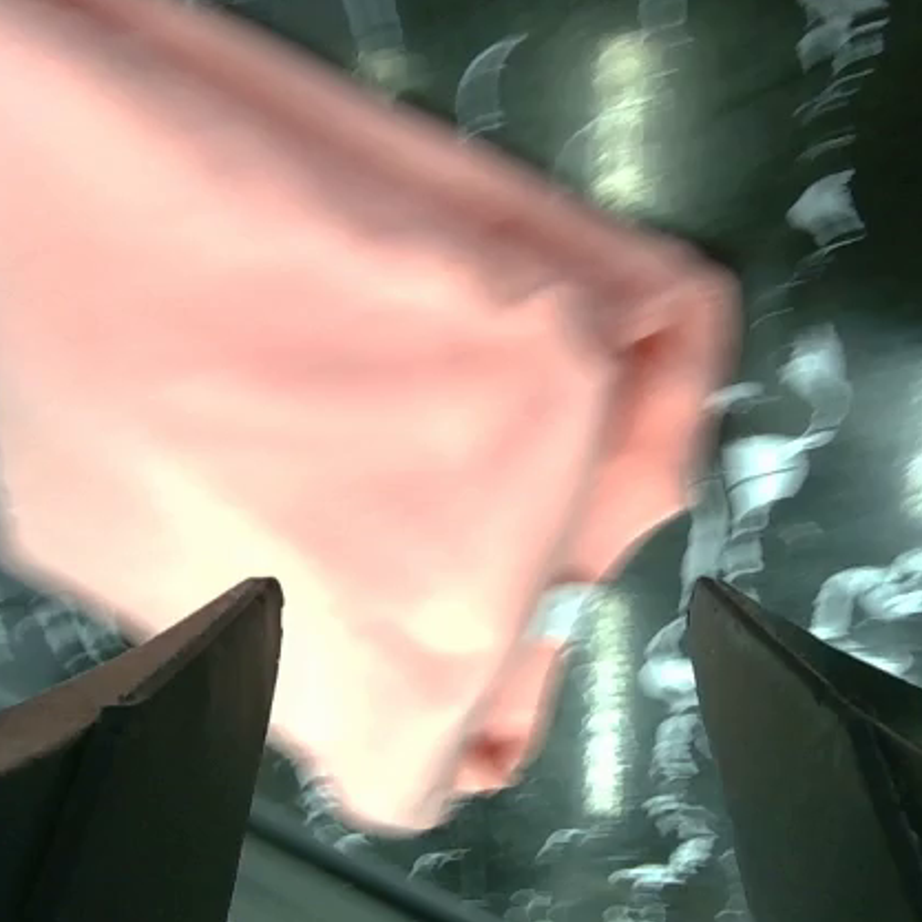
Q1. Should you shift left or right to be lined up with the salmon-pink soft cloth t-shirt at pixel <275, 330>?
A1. left

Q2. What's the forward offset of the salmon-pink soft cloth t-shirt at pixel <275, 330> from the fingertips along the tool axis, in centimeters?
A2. approx. 8 cm

